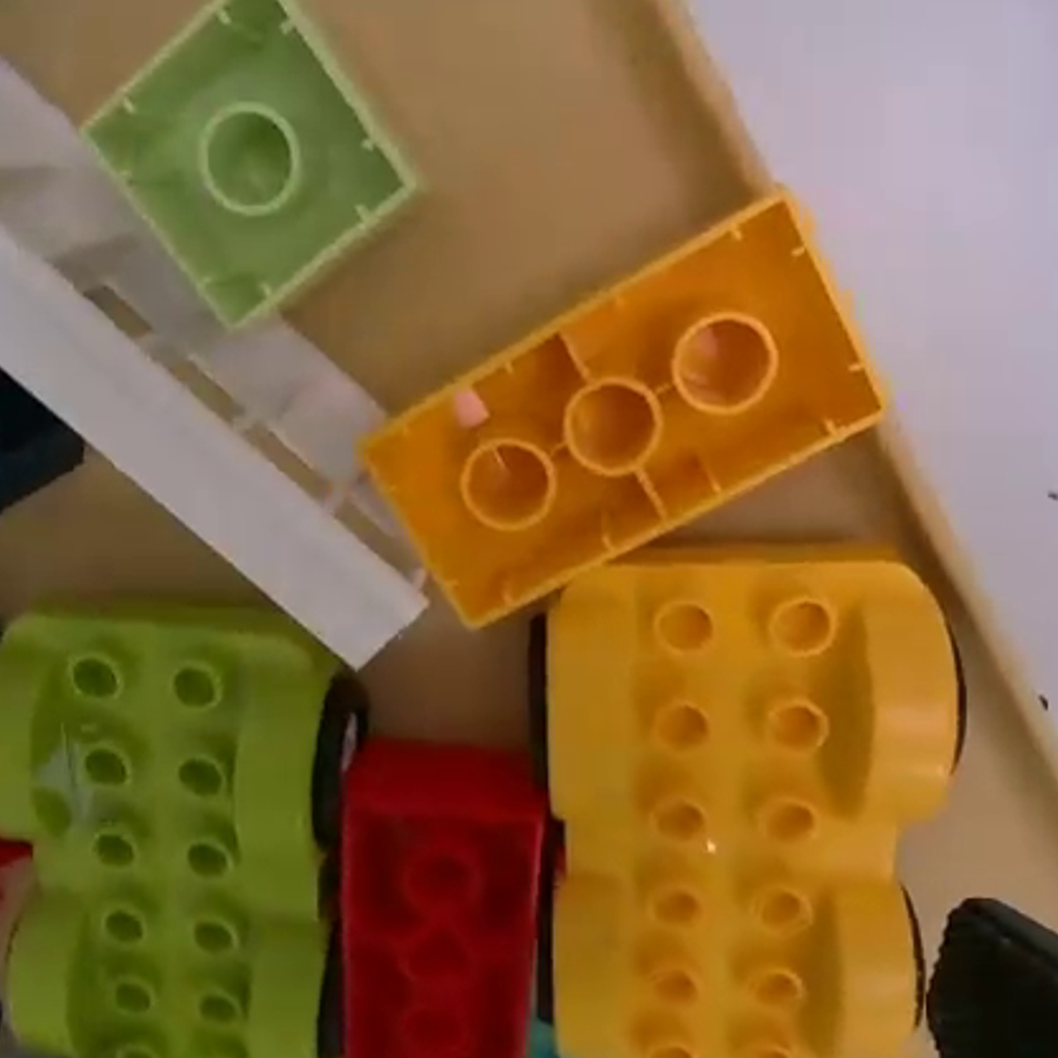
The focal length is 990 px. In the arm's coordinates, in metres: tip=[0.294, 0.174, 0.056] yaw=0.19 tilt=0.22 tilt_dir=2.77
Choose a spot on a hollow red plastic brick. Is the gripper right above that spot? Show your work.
Hollow red plastic brick: pixel (442, 820)
Where the gripper would land: (535, 709)
Offset right in the picture ≈ -0.014 m
Offset up in the picture ≈ -0.020 m
Picture right, in the arm's axes = (cos(yaw), sin(yaw)) = (cos(0.19), sin(0.19)) = (0.982, 0.189)
Picture up, in the arm's axes = (-sin(yaw), cos(yaw)) = (-0.189, 0.982)
Move = offset right × picture right + offset up × picture up = -0.014 × (0.982, 0.189) + (-0.020) × (-0.189, 0.982) = (-0.010, -0.022) m
New position = tip + move = (0.294, 0.174) + (-0.010, -0.022) = (0.284, 0.152) m
Length of the move = √((-0.010)² + (-0.022)²) = 0.024 m
Lined up (within 0.02 m)? 0.024 ≥ 0.02, so no
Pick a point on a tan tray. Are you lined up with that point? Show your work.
Tan tray: pixel (572, 135)
Where the gripper would land: (535, 709)
Offset right in the picture ≈ 0.000 m
Offset up in the picture ≈ 0.080 m
Picture right, in the arm's axes = (cos(yaw), sin(yaw)) = (cos(0.19), sin(0.19)) = (0.982, 0.189)
Picture up, in the arm's axes = (-sin(yaw), cos(yaw)) = (-0.189, 0.982)
Move = offset right × picture right + offset up × picture up = 0.000 × (0.982, 0.189) + 0.080 × (-0.189, 0.982) = (-0.015, 0.079) m
New position = tip + move = (0.294, 0.174) + (-0.015, 0.079) = (0.279, 0.253) m
Length of the move = √((-0.015)² + 0.079²) = 0.080 m
Lined up (within 0.02 m)? 0.080 ≥ 0.02, so no
